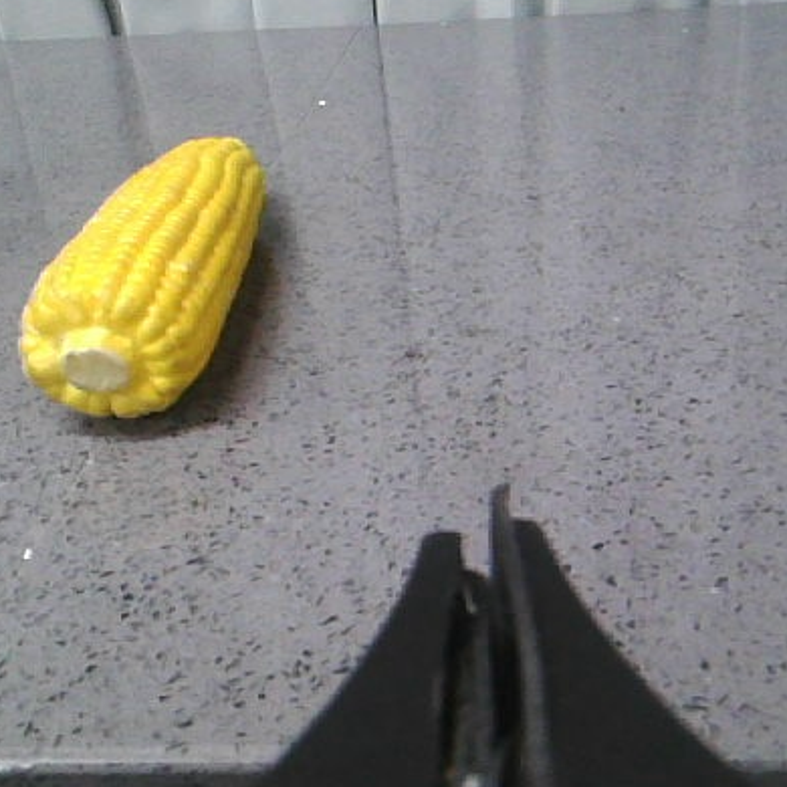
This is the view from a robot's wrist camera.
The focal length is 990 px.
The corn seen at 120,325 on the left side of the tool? yes
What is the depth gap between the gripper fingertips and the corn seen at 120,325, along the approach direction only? roughly 148 mm
